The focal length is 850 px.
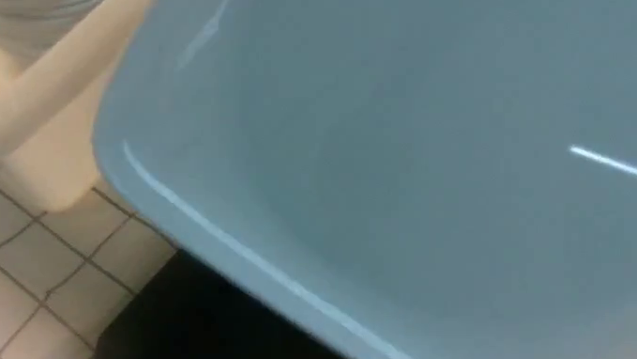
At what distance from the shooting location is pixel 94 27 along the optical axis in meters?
0.421

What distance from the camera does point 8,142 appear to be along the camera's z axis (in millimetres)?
400

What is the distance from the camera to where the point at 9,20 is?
0.513 meters

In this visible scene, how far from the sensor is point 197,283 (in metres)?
0.480

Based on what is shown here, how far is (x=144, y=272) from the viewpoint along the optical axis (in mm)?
510

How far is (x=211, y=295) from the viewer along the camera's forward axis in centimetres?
48.9

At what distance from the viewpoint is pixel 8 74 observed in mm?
582

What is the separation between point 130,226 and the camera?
527 millimetres

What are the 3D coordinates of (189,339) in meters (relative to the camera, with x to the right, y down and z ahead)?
(-0.074, 0.092, 0.482)

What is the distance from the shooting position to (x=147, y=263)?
1.685 feet
